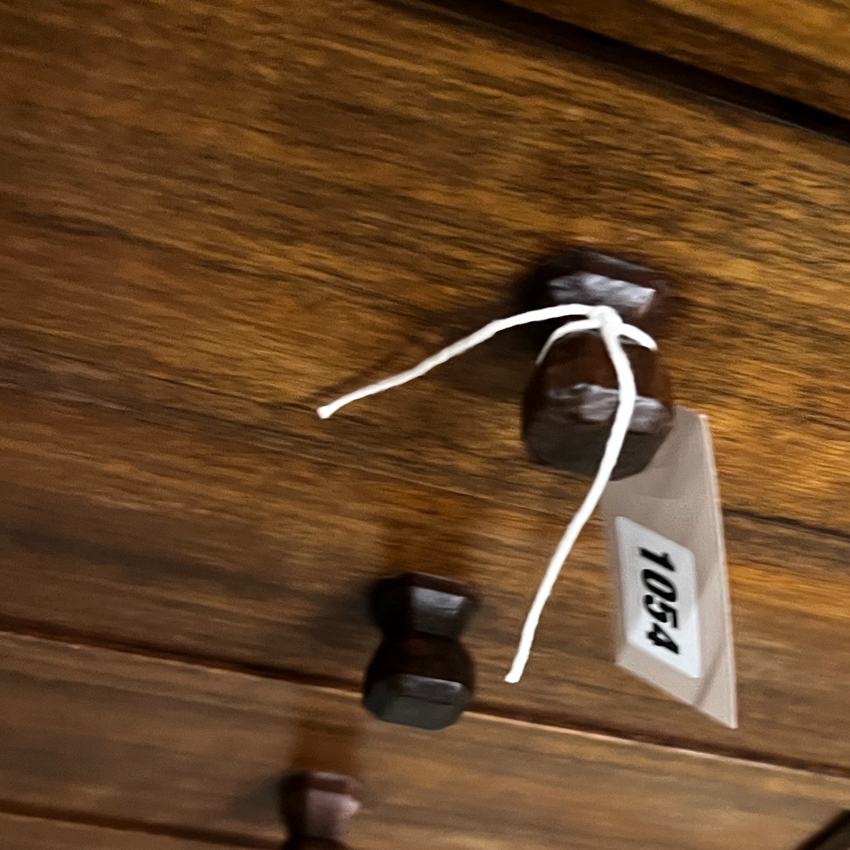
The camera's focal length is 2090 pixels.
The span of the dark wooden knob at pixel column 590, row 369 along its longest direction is forty-two millimetres.
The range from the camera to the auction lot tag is four hundred twenty-five millimetres.
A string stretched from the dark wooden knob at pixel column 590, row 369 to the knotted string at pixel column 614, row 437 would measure thirteen millimetres.
